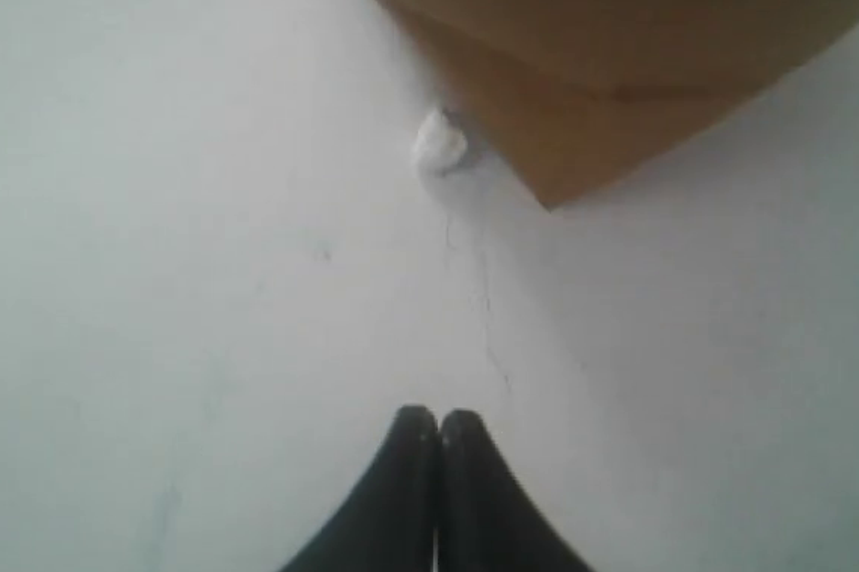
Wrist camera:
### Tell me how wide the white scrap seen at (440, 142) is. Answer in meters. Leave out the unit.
0.021

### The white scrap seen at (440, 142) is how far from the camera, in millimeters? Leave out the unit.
290

